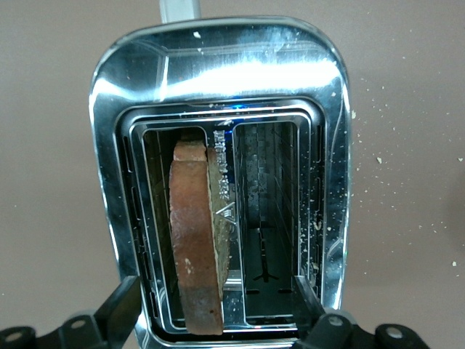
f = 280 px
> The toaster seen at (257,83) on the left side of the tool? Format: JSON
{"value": false}
